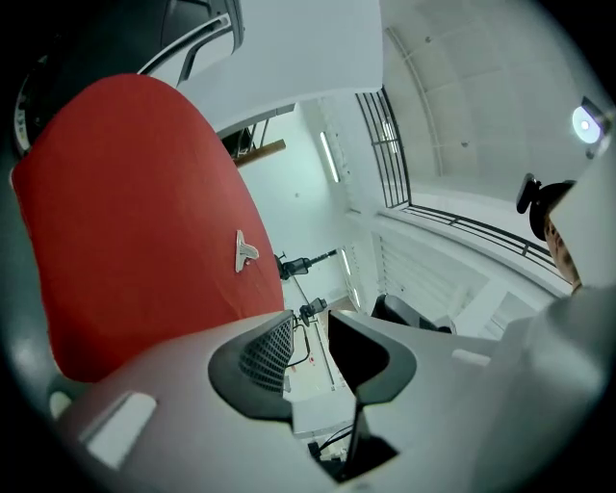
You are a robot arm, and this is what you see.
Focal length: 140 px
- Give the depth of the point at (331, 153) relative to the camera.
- Roughly 3022 millimetres
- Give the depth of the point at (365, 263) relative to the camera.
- Roughly 4438 millimetres
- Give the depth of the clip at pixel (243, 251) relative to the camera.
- Roughly 444 millimetres
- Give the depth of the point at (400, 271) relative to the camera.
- Roughly 2741 millimetres
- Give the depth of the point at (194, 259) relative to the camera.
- Roughly 252 millimetres
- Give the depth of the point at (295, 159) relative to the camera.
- Roughly 3356 millimetres
